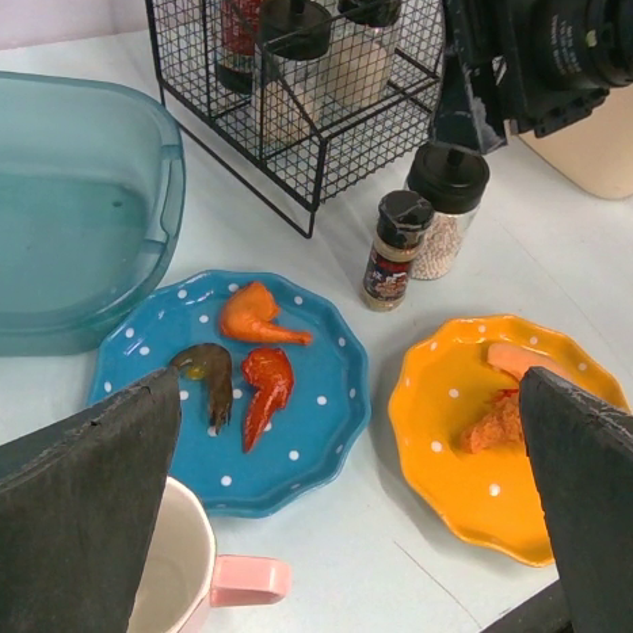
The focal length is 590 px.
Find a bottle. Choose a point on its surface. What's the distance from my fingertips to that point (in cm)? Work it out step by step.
Where the fingertips would meet: pixel (348, 383), depth: about 14.9 cm
Bottle: pixel (404, 209), depth: about 42.7 cm
Ahead = object depth - fingertip depth = 42.7 - 14.9 = 27.8 cm
Right of the fingertips: about 3.8 cm
Down from the fingertips: about -9.1 cm
Total distance = sqrt(ahead^2 + right^2 + down^2) = sqrt(27.8^2 + 3.8^2 + (-9.1)^2) = 29.5 cm
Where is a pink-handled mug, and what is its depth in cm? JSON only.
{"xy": [193, 582], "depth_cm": 26.6}
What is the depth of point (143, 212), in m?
0.524
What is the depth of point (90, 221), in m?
0.509
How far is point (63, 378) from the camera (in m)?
0.425
